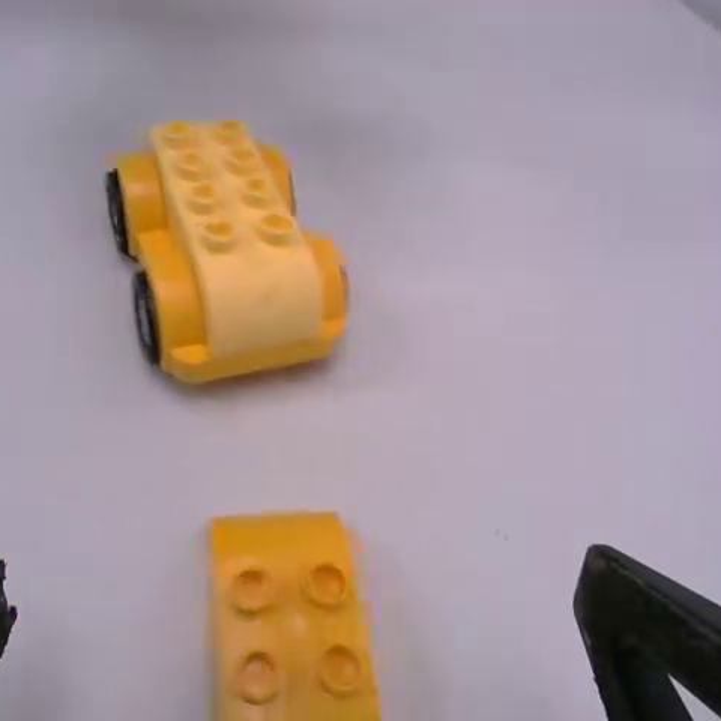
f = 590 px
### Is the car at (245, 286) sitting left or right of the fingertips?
left

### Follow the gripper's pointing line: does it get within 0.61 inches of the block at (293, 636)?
no

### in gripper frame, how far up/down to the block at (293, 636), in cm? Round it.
down: 3

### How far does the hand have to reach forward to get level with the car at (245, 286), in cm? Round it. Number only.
8

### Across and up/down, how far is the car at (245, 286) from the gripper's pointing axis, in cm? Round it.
left: 1, then up: 2

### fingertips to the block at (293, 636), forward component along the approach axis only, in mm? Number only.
15

